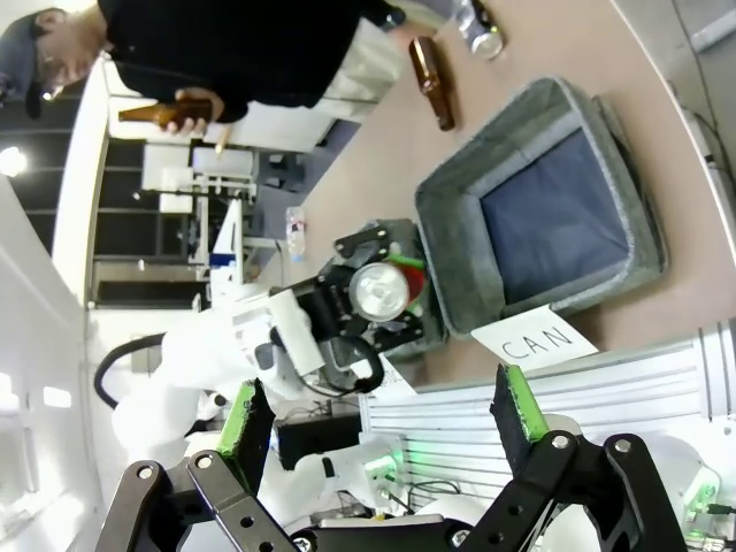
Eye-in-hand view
Checking: how far is point (x=66, y=503) from my camera right now? Reply in plain English.
Point (x=66, y=503) appears at a camera distance of 2.91 m.
Checking: how far is point (x=25, y=352) from my camera right now? Reply in plain English.
Point (x=25, y=352) appears at a camera distance of 2.68 m.
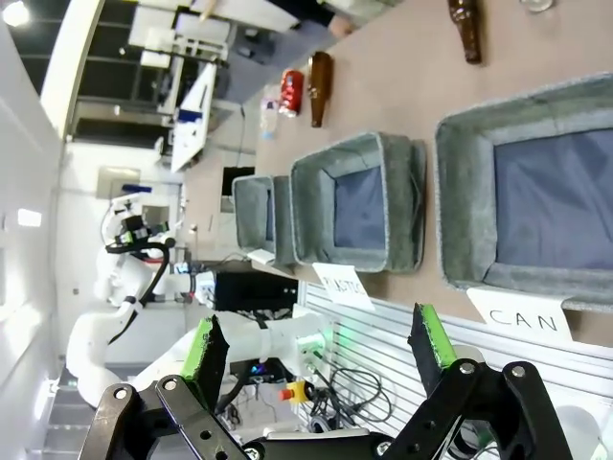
Checking: how far is point (x=52, y=241) from my camera right now? Reply in plain English.
Point (x=52, y=241) appears at a camera distance of 4.52 m.
Checking: how far is point (x=347, y=425) from my camera right now? Reply in plain English.
Point (x=347, y=425) appears at a camera distance of 0.89 m.
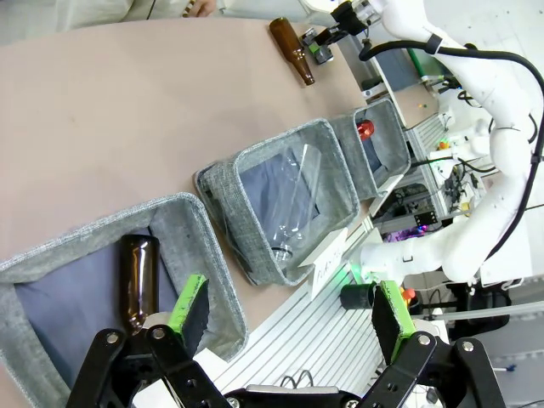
Checking: how far is point (x=444, y=110) from my camera right now? Reply in plain English.
Point (x=444, y=110) appears at a camera distance of 2.59 m.
Checking: how far is point (x=322, y=256) from my camera right now? Reply in plain English.
Point (x=322, y=256) appears at a camera distance of 0.53 m.
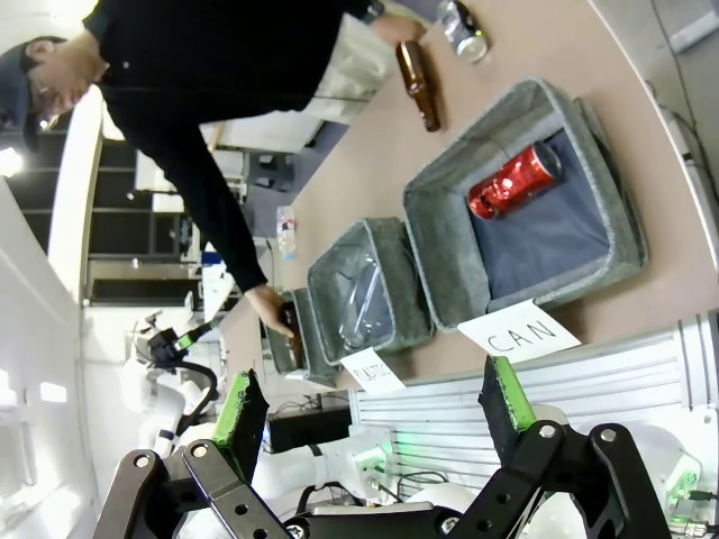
Checking: how far is point (x=64, y=398) from my camera right now? Reply in plain English.
Point (x=64, y=398) appears at a camera distance of 3.80 m.
Checking: how far is point (x=340, y=472) from my camera right now? Reply in plain English.
Point (x=340, y=472) appears at a camera distance of 1.03 m.
